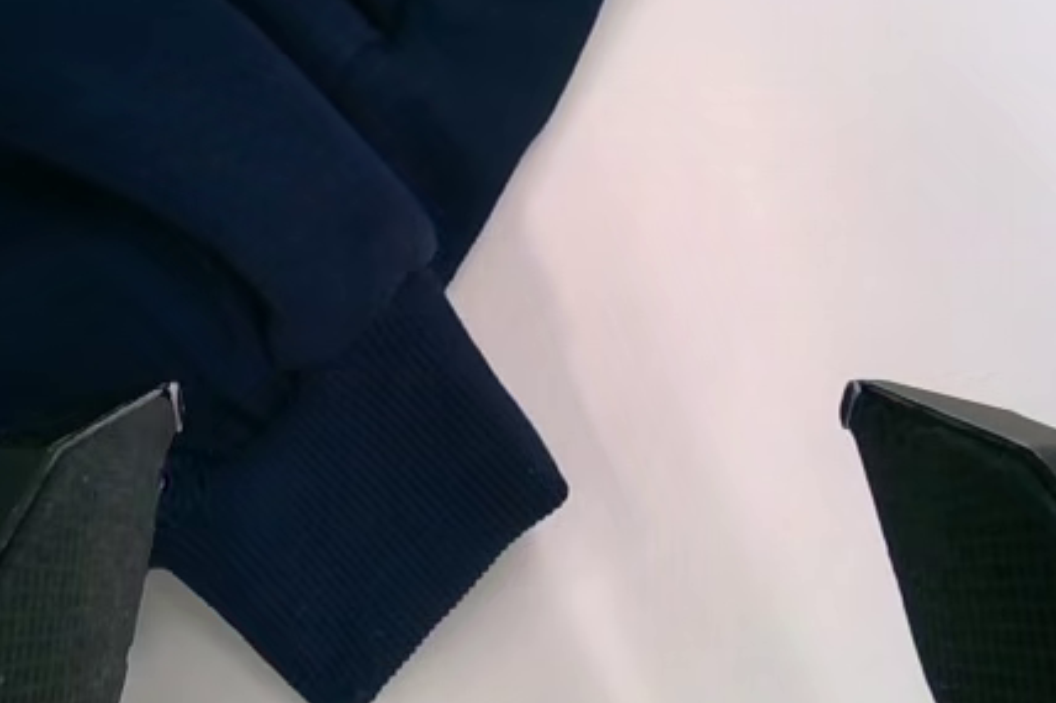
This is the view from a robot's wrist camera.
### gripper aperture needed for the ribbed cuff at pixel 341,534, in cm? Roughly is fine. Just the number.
4

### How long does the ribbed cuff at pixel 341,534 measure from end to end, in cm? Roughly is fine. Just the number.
5

